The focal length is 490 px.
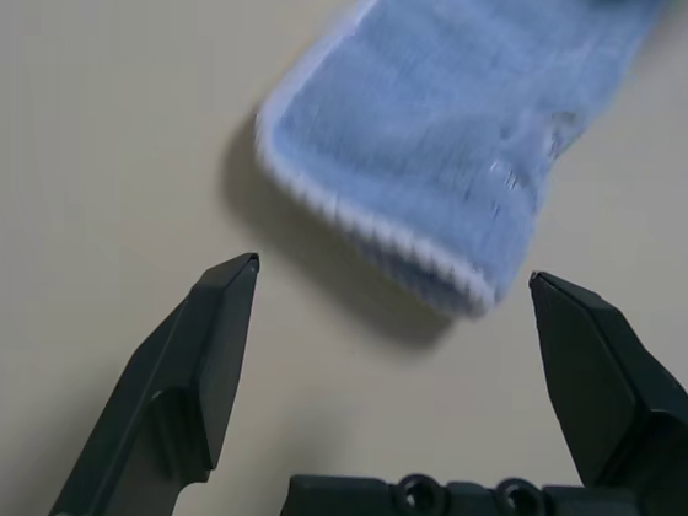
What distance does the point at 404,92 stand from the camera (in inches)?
6.90

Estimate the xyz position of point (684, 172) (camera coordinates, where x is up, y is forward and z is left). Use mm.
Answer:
(40, 221, -159)

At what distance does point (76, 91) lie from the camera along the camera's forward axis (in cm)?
16.0

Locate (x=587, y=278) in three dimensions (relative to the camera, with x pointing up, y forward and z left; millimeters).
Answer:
(-8, 193, -98)

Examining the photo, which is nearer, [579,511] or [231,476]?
[579,511]

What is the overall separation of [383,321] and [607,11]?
0.17m

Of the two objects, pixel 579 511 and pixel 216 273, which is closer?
pixel 579 511

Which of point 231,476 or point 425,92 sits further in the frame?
point 425,92

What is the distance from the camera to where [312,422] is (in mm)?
152

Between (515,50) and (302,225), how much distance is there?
11.6cm

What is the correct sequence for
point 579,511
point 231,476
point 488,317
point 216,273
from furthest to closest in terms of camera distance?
point 488,317 > point 231,476 > point 216,273 > point 579,511

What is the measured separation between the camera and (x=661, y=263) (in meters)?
0.20

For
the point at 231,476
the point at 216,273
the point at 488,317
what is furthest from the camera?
the point at 488,317

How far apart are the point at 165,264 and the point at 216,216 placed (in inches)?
0.89

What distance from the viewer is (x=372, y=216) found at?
0.15 metres

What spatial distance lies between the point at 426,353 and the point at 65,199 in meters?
0.13

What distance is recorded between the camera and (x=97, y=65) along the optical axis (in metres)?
0.16

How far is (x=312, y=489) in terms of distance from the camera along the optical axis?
63 mm

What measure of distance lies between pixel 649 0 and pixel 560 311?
0.19 meters

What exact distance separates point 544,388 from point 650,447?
10.0 cm

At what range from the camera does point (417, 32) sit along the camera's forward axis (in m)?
0.19

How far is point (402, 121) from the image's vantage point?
0.17 meters

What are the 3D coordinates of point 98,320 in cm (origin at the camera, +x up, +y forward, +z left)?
(-1.8, 14.5, 7.3)
